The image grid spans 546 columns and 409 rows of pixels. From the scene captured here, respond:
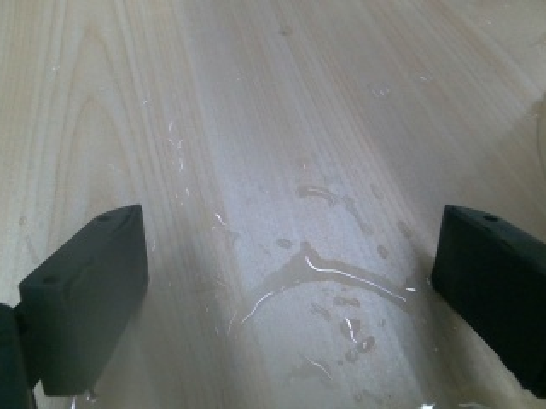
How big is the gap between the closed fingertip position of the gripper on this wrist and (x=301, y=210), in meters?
0.007

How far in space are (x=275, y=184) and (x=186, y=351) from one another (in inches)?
2.17

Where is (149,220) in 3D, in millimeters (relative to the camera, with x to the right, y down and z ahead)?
(-37, 5, 111)

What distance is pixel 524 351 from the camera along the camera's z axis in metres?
0.065

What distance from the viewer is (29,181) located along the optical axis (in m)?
0.116

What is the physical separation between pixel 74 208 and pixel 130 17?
9.4cm

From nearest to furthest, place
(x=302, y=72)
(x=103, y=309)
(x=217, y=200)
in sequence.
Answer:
(x=103, y=309)
(x=217, y=200)
(x=302, y=72)

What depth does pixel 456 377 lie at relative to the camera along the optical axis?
0.093 metres

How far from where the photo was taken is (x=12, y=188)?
0.115 meters

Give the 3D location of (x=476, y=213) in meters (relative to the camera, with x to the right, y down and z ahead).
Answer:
(0.044, 0.002, 0.082)

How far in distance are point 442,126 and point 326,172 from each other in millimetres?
46

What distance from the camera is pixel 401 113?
134mm

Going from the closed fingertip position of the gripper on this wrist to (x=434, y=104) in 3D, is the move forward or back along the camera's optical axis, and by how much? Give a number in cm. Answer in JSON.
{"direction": "forward", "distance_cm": 2.3}

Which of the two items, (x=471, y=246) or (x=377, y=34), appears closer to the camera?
(x=471, y=246)

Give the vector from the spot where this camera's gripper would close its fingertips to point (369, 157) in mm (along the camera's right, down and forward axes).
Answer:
(28, -22, 11)

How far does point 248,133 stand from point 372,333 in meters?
0.074

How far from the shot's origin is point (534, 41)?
0.507 ft

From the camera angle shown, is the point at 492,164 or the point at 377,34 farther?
the point at 377,34

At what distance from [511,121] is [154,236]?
12.7 centimetres

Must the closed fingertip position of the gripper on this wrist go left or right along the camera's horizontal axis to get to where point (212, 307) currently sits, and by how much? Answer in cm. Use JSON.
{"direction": "left", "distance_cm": 2.0}

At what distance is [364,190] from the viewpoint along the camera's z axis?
0.387ft

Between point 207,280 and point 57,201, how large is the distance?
0.180 feet

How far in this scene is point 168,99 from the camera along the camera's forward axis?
13.4 centimetres

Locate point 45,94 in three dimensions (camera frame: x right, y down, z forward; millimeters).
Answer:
(-85, -41, 134)

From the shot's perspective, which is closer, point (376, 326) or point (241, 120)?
point (376, 326)

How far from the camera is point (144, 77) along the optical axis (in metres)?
0.139

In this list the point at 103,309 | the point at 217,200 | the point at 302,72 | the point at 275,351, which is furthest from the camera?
the point at 302,72
